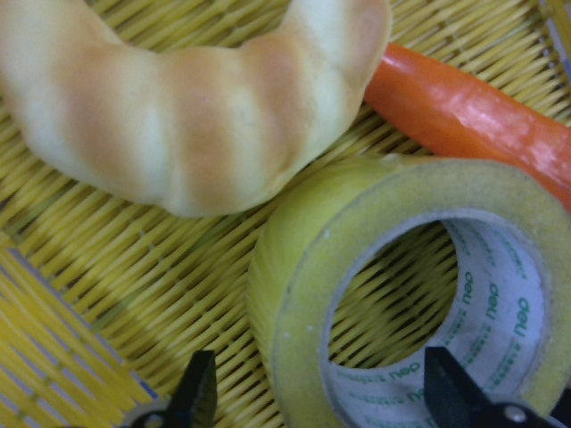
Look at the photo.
1. How much farther from the camera is the surface at (542, 341) than the surface at (277, 109)? Give it in cm. Digits only.
3
